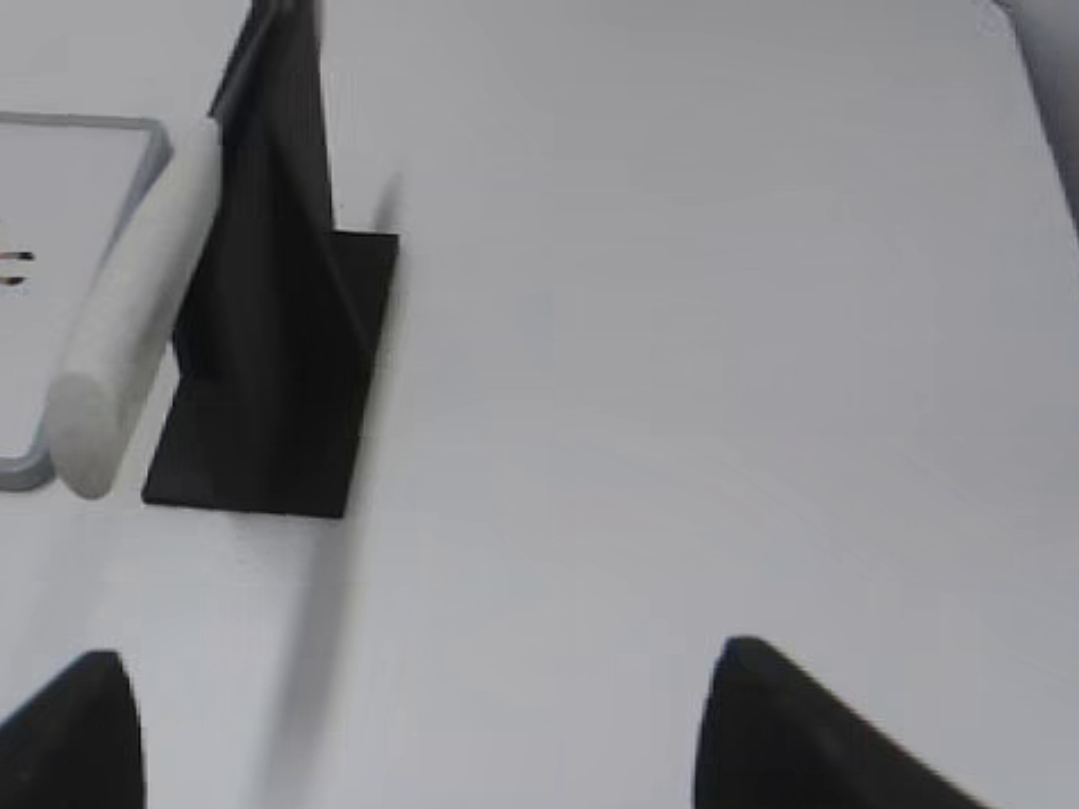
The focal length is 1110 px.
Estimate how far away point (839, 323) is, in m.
0.480
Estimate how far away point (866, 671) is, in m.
0.387
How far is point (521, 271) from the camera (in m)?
0.502
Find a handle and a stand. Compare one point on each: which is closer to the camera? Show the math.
Handle: at (128, 321), depth ≈ 28.4 cm
Stand: at (273, 296), depth ≈ 40.8 cm
Compare the depths: 28.4 < 40.8
Answer: handle
